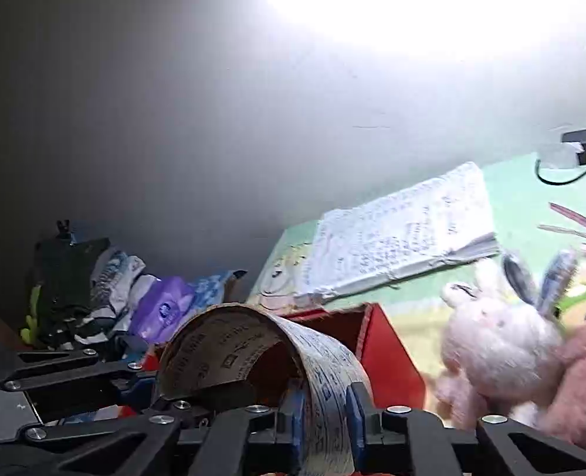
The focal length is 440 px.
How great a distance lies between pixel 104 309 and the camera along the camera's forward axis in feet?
2.88

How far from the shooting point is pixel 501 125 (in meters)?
0.62

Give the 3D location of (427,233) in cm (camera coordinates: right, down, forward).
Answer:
(18.6, -0.9, 58.4)

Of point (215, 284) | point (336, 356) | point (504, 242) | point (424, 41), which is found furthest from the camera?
point (215, 284)

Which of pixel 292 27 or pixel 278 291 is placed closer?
pixel 292 27

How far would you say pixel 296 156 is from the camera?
78.3 cm

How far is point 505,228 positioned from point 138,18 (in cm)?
70.5

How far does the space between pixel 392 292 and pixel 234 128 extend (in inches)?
16.79

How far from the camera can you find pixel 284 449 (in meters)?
0.09

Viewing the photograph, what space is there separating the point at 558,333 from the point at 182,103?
0.73 metres

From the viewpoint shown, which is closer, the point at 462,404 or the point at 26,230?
the point at 462,404

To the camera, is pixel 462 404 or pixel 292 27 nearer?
pixel 462 404

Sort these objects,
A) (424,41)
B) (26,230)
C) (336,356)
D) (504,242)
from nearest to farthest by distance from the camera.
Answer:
(336,356) < (504,242) < (424,41) < (26,230)

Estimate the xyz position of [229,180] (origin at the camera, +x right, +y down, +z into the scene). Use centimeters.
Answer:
(-12.7, -11.5, 86.5)

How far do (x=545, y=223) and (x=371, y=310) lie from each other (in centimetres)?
30.6

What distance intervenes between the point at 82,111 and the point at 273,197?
1.563ft

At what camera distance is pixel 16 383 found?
154mm

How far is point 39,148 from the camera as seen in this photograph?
97.3cm

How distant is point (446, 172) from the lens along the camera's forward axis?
0.70m

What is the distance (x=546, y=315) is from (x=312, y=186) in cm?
58.3

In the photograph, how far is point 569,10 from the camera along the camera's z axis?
46.6 cm

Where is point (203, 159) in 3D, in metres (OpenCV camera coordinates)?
(-0.179, -0.159, 0.850)

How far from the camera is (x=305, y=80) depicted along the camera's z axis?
2.244 ft
